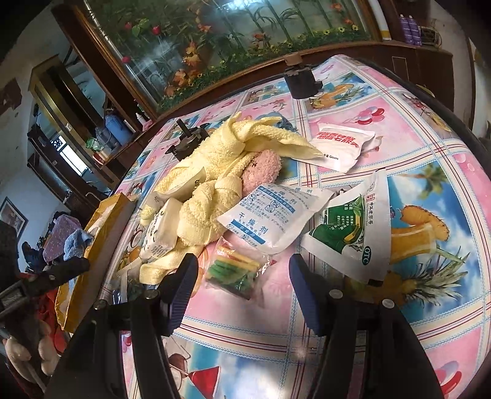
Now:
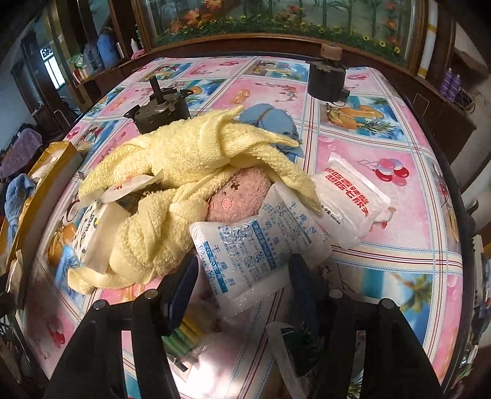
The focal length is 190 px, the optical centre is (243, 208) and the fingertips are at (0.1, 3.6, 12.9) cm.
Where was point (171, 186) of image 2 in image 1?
[213, 179]
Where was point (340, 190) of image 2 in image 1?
[330, 140]
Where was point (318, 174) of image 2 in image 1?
[312, 139]
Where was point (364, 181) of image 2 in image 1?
[348, 129]
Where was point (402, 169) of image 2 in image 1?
[378, 110]
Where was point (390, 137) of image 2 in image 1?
[362, 96]
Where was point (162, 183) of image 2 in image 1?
[206, 179]
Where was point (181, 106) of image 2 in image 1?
[204, 134]
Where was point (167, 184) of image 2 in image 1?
[209, 178]
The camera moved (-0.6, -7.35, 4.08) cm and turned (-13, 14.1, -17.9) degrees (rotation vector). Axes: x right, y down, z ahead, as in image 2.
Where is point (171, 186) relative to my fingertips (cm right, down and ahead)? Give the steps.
Match in image 1: (213, 179)
Lens distortion: small
Without the rotation = (213, 179) rotated by (13, -14.1, 17.9) degrees = (178, 112)
Disparity in y = 112 − 186 = -74 px
Pixels from centre = 112 − 208 = -96 px
Depth = (focal length × move down − pixels from centre × move ahead) ÷ disparity = (190 × (-7.35) − (-96) × 4.08) ÷ (-74) = (-1396.5 − (-391.68)) ÷ (-74) = -1004.82 ÷ (-74) = 13.6 cm
Right of the camera ≈ -5.4 cm
Down from the camera ≈ -1.6 cm
Offset = (right, down, depth) − fingertips = (-5.4, -1.6, 13.6) − (0.1, 3.6, 12.9) = (-5.5, -5.2, 0.7) cm
Between the fingers? no
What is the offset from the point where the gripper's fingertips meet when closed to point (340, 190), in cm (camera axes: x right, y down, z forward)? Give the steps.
Match in image 1: (330, 140)
Lens distortion: significant, but it mostly cancels in the depth
Without the rotation = (330, 140) rotated by (13, -14.1, 17.9) degrees = (307, 120)
Disparity in y = 120 − 190 = -70 px
Pixels from centre = 120 − 208 = -88 px
Depth = (focal length × move down − pixels from centre × move ahead) ÷ disparity = (190 × (-7.35) − (-88) × 4.08) ÷ (-70) = (-1396.5 − (-359.04)) ÷ (-70) = -1037.46 ÷ (-70) = 14.8 cm
Right of the camera ≈ 8.3 cm
Down from the camera ≈ -1.6 cm
Offset = (right, down, depth) − fingertips = (8.3, -1.6, 14.8) − (0.1, 3.6, 12.9) = (8.2, -5.2, 1.9) cm
Between the fingers? no
